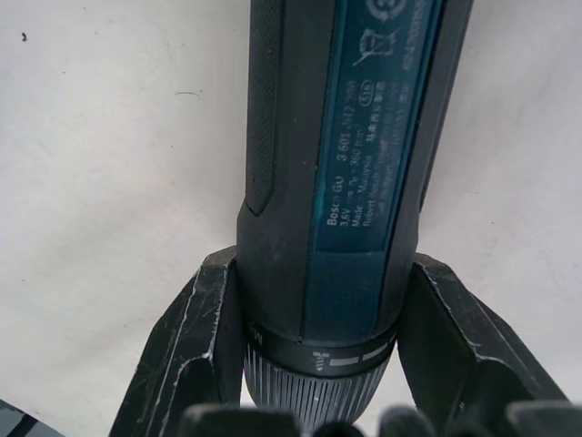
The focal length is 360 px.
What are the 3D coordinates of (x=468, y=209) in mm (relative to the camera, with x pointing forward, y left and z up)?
(97, -47, 2)

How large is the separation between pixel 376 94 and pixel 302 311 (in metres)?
0.041

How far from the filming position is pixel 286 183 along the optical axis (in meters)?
0.061

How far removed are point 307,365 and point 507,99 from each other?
74 mm

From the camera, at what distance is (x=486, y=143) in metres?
0.086

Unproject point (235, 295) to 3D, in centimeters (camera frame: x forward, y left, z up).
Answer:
(7.7, 1.3, -1.7)

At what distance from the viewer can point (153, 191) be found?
9.7cm

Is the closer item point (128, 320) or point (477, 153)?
point (477, 153)

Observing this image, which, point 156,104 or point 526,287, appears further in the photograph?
point 526,287

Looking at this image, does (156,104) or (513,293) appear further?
(513,293)

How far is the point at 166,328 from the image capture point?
0.063 m

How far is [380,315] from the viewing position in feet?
0.239

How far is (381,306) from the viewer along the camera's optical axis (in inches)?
2.81

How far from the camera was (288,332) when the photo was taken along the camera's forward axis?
0.237ft

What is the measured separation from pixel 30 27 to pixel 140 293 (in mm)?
79

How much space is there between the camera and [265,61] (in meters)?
0.058

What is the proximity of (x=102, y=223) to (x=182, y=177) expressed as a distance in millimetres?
30
